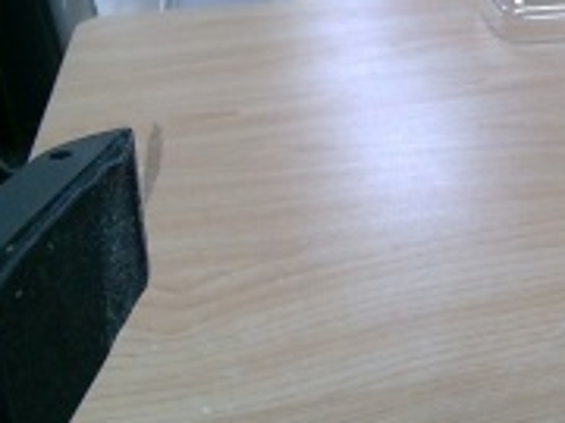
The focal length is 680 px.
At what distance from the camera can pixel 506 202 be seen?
0.36 m

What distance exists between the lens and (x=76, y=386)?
85 mm

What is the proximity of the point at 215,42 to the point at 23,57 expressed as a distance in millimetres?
1141

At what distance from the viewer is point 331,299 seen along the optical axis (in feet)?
1.06

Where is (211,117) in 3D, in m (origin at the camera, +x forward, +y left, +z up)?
(0.466, 0.046, 0.064)

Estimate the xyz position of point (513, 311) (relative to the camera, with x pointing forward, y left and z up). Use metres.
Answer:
(0.305, -0.105, -0.046)

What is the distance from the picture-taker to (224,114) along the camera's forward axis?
18.38 inches

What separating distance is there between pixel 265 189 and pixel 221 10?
27.9 cm

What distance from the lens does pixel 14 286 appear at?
0.233ft

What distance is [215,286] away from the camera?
33.9 centimetres

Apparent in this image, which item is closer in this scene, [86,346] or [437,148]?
[86,346]

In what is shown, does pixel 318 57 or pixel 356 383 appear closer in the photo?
pixel 356 383

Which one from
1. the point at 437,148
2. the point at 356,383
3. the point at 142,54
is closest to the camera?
the point at 356,383

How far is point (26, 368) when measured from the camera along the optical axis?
2.92 inches

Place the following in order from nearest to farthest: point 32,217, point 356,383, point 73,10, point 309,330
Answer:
point 32,217 < point 356,383 < point 309,330 < point 73,10

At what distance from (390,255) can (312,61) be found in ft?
0.74

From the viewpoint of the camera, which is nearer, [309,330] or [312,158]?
[309,330]

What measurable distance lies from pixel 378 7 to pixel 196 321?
0.38m

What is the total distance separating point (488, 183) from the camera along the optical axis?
0.38m

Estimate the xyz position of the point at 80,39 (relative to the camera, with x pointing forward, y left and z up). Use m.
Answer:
(0.587, 0.168, 0.146)

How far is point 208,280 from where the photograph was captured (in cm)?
34.2

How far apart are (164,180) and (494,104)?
0.22 meters

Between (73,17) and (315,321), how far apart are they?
1668 mm
